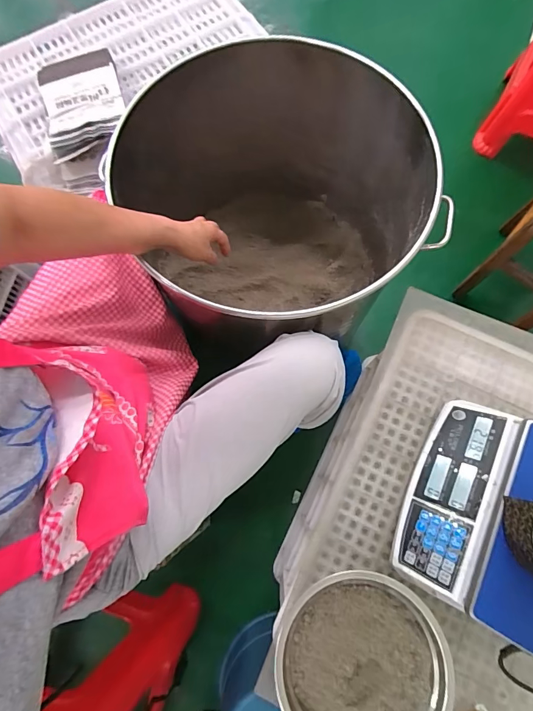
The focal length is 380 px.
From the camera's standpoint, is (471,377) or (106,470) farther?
(471,377)

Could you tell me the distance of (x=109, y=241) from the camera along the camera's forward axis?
494 mm

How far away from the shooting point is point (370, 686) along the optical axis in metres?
0.485

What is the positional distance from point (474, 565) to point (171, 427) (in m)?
0.434

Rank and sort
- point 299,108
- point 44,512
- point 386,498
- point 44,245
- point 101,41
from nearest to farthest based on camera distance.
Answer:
point 44,512 → point 44,245 → point 386,498 → point 299,108 → point 101,41

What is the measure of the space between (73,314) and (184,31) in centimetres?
73.6

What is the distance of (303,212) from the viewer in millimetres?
1037

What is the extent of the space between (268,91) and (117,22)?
44.5 cm

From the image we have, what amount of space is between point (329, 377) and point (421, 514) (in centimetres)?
24.6

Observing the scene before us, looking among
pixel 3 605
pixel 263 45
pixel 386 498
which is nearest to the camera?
pixel 3 605

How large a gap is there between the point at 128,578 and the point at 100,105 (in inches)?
32.17

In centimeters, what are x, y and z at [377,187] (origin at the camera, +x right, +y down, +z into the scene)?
(22.5, -34.0, 77.2)

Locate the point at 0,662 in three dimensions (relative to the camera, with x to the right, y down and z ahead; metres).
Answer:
(-0.140, 0.162, 0.201)

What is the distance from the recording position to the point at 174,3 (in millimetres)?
901

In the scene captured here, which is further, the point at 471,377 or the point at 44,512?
the point at 471,377

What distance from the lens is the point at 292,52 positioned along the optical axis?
26.58 inches

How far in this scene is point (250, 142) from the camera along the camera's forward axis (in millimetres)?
896

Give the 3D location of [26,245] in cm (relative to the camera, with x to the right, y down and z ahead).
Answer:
(-27.1, -12.4, 43.0)

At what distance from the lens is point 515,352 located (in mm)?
655

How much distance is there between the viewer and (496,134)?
1161 millimetres

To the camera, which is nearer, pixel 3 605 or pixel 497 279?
pixel 3 605

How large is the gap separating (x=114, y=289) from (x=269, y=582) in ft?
2.485

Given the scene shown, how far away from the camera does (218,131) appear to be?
87.2 centimetres
